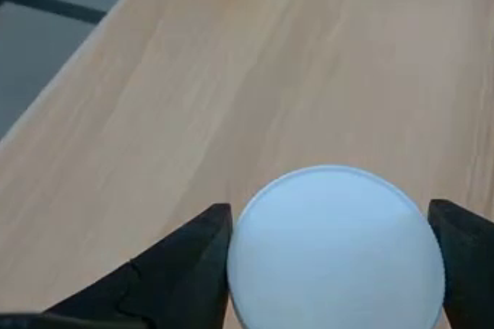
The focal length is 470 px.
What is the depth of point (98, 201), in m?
0.185
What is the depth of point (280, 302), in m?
0.090
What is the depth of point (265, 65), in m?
0.223
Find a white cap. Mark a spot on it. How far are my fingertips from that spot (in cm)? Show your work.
Where the fingertips would meet: pixel (328, 225), depth ≈ 11.0 cm
White cap: pixel (334, 267), depth ≈ 9.3 cm
Ahead = object depth − fingertip depth = 9.3 − 11.0 = -1.7 cm
Right of the fingertips ≈ 0.0 cm
Down from the fingertips ≈ 0.6 cm
Total distance = √(ahead² + right² + down²) = √((-1.7)² + 0.0² + 0.6²) = 1.8 cm
